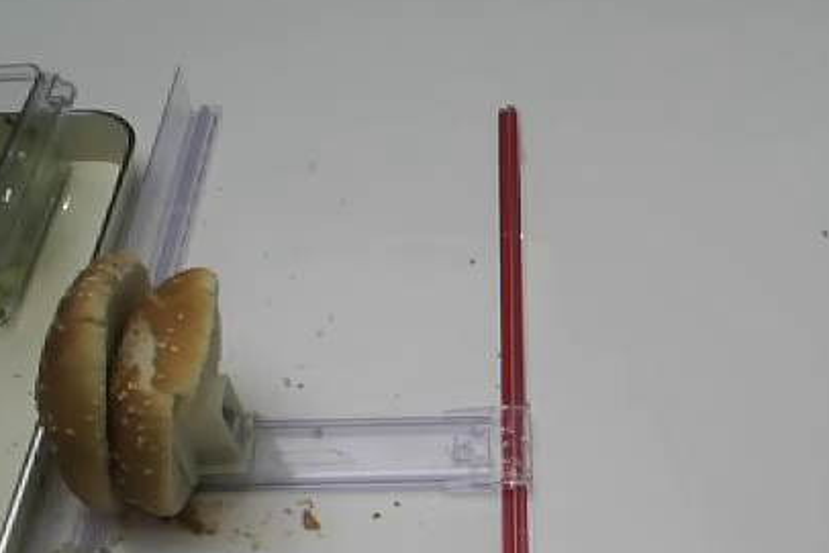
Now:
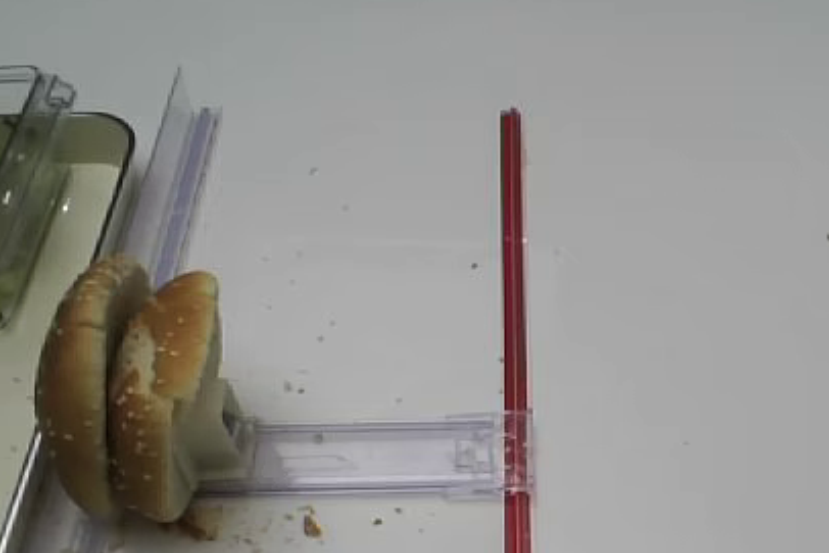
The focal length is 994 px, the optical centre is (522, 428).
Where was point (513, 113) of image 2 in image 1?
[511, 110]
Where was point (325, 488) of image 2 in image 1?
[324, 482]
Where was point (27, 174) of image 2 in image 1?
[28, 172]
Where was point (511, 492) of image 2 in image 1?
[509, 486]
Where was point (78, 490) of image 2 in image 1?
[79, 485]
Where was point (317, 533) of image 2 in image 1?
[316, 527]
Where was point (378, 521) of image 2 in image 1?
[377, 515]
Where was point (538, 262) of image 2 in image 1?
[535, 258]
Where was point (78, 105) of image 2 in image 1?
[78, 103]
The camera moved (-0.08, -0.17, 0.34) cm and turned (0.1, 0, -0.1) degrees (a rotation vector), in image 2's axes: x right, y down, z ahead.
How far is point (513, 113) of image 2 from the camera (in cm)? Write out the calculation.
In image 1: (511, 110)
Lens distortion: small
Without the rotation = (511, 110) rotated by (-0.1, 0, 0.1) degrees = (512, 112)
Disparity in x = 512 - 513 = -1 px, too small to triangulate
Depth ≈ 54.2 cm
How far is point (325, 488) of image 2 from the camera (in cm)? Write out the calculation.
In image 1: (324, 482)
Lens distortion: small
Without the rotation = (324, 482) rotated by (-0.1, 0, 0.1) degrees = (324, 483)
Disparity in y = 483 - 488 = -5 px, too small to triangulate
Depth ≈ 39.9 cm
